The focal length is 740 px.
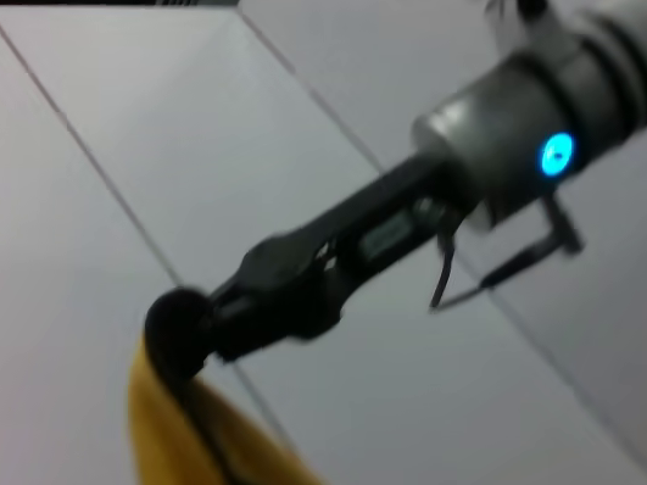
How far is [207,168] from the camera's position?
31.54 inches

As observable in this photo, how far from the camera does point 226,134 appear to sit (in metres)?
0.85

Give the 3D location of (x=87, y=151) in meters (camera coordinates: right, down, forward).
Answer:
(-0.240, -0.092, 0.750)

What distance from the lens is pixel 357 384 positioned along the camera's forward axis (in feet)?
2.25

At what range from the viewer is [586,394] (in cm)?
79.8

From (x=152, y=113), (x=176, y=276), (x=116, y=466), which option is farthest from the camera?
(x=152, y=113)

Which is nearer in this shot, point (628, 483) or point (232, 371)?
point (232, 371)

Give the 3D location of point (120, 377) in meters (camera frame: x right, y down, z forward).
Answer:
(-0.166, 0.110, 0.601)

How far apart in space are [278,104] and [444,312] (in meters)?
0.34

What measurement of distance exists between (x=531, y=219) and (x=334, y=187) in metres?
0.22

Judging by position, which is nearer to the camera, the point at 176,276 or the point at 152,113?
the point at 176,276

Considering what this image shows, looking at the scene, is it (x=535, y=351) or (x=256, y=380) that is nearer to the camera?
(x=256, y=380)

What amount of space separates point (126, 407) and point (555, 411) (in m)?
0.44

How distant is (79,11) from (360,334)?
0.52 m

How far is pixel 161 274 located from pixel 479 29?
0.42m

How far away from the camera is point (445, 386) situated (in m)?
0.73

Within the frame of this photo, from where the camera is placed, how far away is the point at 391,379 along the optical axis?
70.8cm

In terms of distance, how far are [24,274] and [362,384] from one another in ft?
1.03

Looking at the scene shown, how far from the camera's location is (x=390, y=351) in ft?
2.39

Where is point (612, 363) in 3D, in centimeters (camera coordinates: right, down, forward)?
(29.6, 12.5, 78.2)

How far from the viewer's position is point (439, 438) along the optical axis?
687 mm

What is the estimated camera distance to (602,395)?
2.601 ft

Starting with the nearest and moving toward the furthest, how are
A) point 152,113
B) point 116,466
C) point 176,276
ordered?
point 116,466 → point 176,276 → point 152,113
